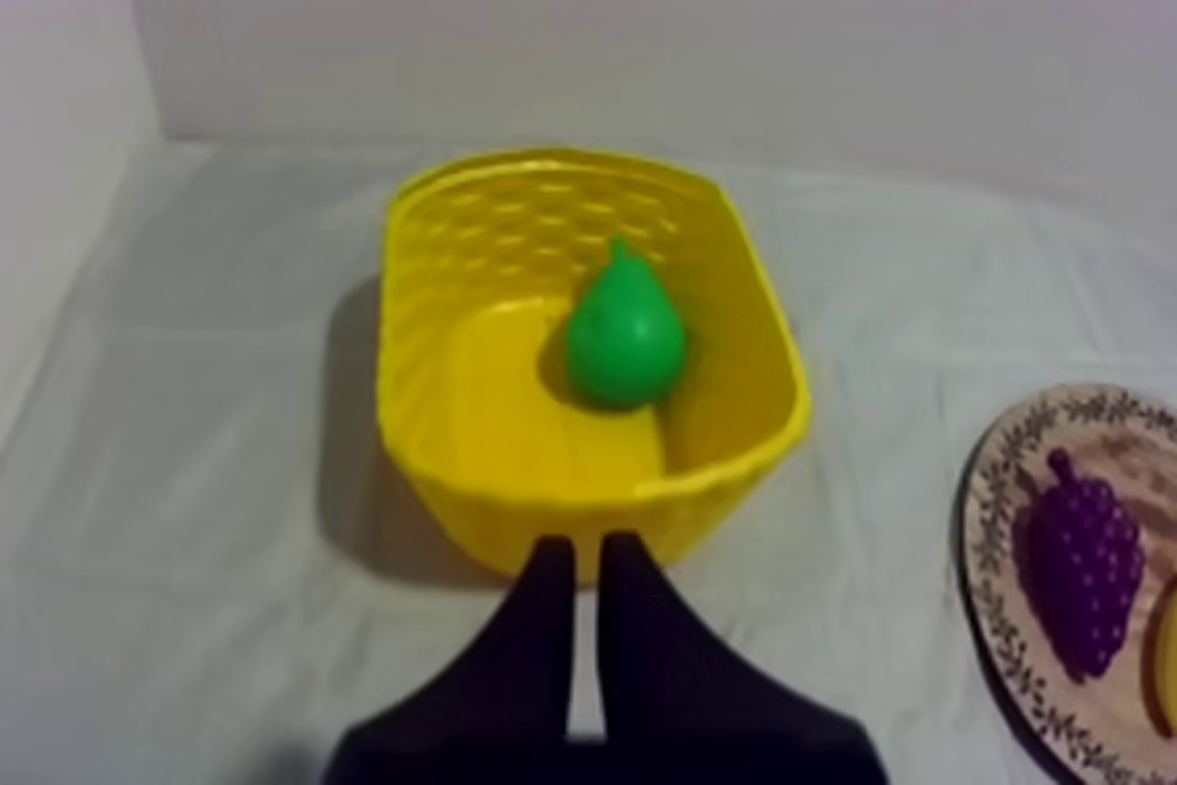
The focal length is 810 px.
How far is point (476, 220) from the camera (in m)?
0.468
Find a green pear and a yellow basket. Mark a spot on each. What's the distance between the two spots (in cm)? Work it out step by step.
Green pear: at (627, 337), depth: about 45.0 cm
Yellow basket: at (529, 466), depth: about 45.0 cm
Offset across the image: about 9.0 cm
Depth offset = 45.0 - 45.0 = 0.0 cm
Straight-line distance = sqrt(offset across the image^2 + depth offset^2) = sqrt(9.0^2 + 0.0^2) = 9.0 cm
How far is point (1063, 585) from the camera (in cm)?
38.0
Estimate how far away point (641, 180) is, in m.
0.462
